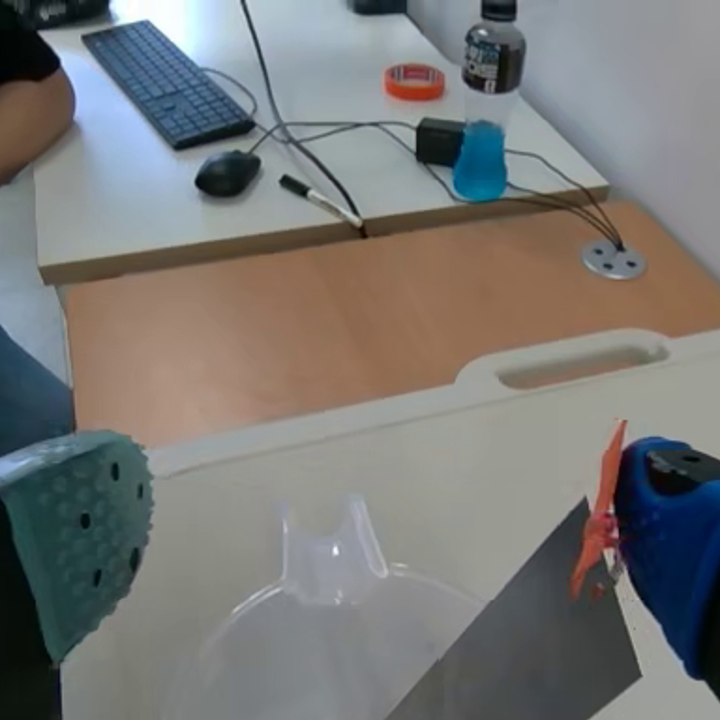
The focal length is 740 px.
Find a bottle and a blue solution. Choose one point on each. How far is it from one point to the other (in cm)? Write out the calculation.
Bottle: pixel (495, 51), depth ≈ 77.3 cm
Blue solution: pixel (479, 179), depth ≈ 89.3 cm
Gap across the image ≈ 9.4 cm
Depth gap = 89.3 - 77.3 = 12.0 cm
Distance = sqrt(gap across the image^2 + depth gap^2) = sqrt(9.4^2 + 12.0^2) = 15.2 cm
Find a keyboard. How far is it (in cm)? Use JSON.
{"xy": [190, 111], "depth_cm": 97.3}
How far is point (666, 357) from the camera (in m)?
0.413
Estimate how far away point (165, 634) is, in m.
0.283
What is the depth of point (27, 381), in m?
0.900
